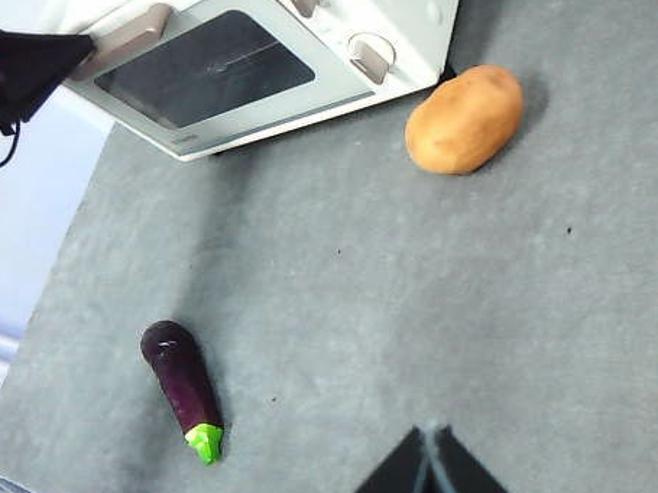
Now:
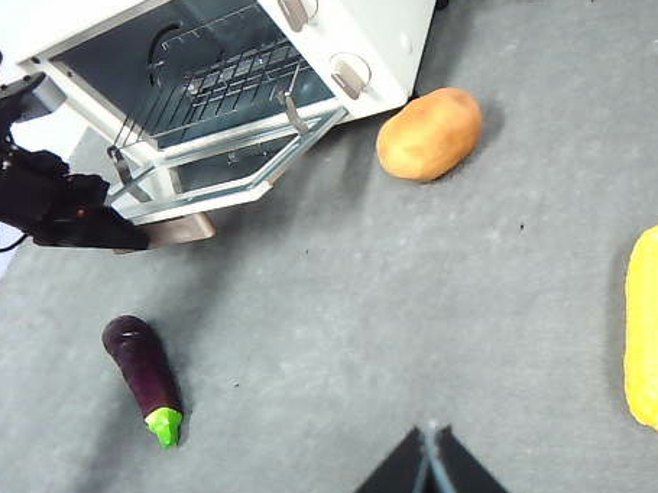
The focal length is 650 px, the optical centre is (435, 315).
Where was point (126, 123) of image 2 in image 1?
[148, 114]
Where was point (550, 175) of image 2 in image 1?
[601, 167]
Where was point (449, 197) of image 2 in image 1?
[487, 192]
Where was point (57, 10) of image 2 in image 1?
[60, 3]
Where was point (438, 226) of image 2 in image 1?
[476, 227]
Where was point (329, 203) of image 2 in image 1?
[360, 195]
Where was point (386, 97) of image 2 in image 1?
[415, 77]
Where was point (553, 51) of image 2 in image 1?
[605, 8]
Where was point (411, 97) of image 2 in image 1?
[443, 75]
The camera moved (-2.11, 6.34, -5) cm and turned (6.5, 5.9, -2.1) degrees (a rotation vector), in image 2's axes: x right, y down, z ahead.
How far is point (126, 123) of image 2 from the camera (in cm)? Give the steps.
In image 1: (148, 114)
Lens distortion: small
Corrected for the turn = (148, 114) rotated by (-6.5, -5.9, 2.1) degrees = (81, 173)
Parallax in y = 173 - 123 = 50 px
Pixels from centre = 173 - 315 = -142 px
Depth = (focal length × move down - pixels from centre × move ahead) / parallax = (650 × 6.34 - (-142) × (-5)) / 50 = (4121 - 710) / 50 = 3411 / 50 = 68.2 cm
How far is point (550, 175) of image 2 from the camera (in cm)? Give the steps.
In image 1: (601, 167)
Lens distortion: small
Corrected for the turn = (601, 167) rotated by (-6.5, -5.9, 2.1) degrees = (533, 250)
Parallax in y = 250 - 175 = 75 px
Pixels from centre = 250 - 315 = -65 px
Depth = (focal length × move down - pixels from centre × move ahead) / parallax = (650 × 6.34 - (-65) × (-5)) / 75 = (4121 - 325) / 75 = 3796 / 75 = 50.6 cm
